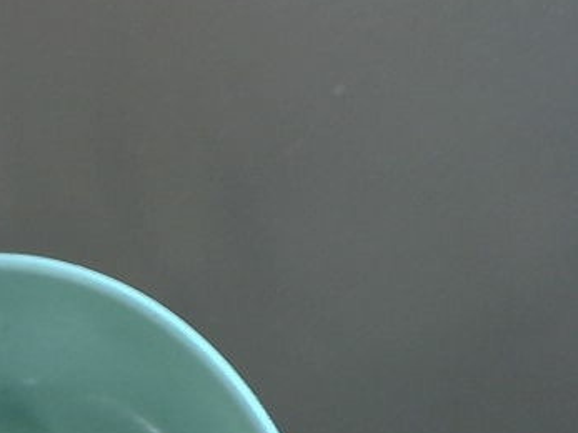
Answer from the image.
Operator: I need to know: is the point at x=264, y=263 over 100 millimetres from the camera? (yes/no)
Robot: yes
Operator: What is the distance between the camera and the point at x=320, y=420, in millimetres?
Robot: About 226 millimetres.
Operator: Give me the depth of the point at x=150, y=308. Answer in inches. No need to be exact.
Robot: Around 9 inches.
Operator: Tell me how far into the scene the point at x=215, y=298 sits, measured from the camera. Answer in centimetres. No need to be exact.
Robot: I'd say 24 centimetres.
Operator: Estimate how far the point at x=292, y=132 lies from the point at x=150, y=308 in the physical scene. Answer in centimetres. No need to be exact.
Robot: It's about 7 centimetres.
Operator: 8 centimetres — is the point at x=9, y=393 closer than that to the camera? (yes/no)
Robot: no
